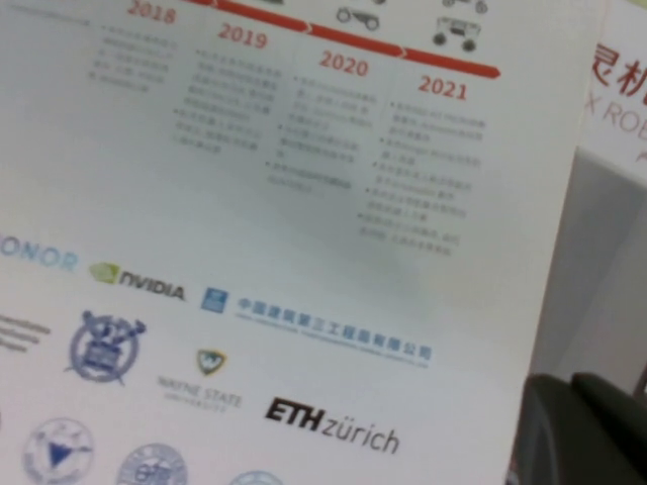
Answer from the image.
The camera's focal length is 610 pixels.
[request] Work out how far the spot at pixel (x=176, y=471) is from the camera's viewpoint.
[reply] 155 millimeters
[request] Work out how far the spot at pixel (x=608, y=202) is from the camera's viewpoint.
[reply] 177 millimeters
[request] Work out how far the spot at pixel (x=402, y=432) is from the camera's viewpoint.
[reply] 158 millimeters
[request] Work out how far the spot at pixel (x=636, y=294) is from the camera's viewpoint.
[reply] 170 millimeters
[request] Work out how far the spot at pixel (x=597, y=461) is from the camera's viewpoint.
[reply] 86 millimeters
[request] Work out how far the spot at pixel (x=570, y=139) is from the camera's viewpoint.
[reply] 178 millimeters
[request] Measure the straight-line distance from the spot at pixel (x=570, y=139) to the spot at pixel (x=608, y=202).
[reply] 21 millimeters
